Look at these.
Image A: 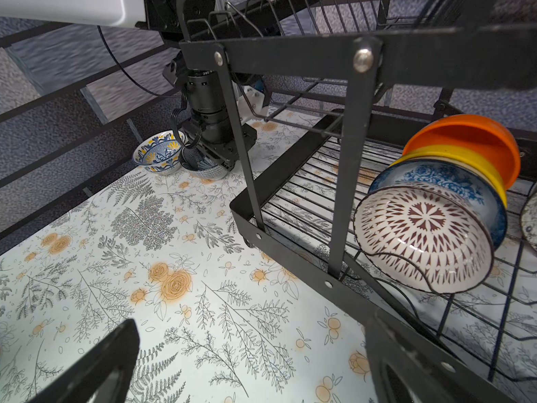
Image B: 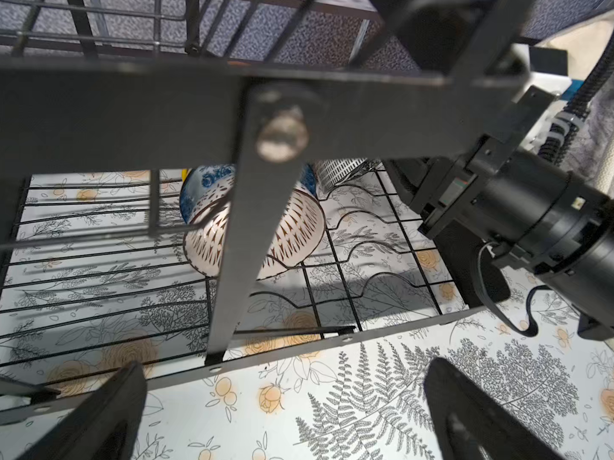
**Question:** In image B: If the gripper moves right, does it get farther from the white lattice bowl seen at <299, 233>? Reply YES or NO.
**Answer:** NO

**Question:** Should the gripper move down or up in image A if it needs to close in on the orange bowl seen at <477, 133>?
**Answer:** up

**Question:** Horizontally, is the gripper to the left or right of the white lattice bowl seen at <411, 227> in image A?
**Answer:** left

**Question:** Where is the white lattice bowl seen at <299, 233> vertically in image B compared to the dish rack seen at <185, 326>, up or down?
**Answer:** up

